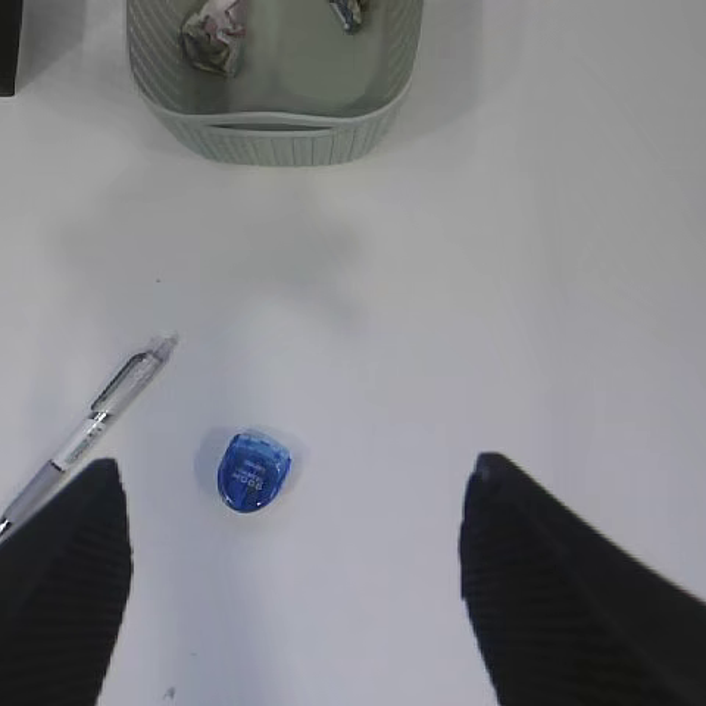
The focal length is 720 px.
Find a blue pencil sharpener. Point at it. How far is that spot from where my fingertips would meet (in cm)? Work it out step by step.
Where the fingertips would meet: pixel (289, 476), depth: about 12.1 cm
Blue pencil sharpener: pixel (256, 462), depth: about 40.1 cm
Forward = object depth - fingertip depth = 40.1 - 12.1 = 28.0 cm
Right of the fingertips: about -2.1 cm
Down from the fingertips: about 5.1 cm
Distance = sqrt(forward^2 + right^2 + down^2) = sqrt(28.0^2 + (-2.1)^2 + 5.1^2) = 28.5 cm
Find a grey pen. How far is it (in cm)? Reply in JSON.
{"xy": [138, 371], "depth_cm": 42.3}
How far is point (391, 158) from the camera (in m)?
0.446
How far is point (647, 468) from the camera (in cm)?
40.7
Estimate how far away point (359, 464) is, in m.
0.416
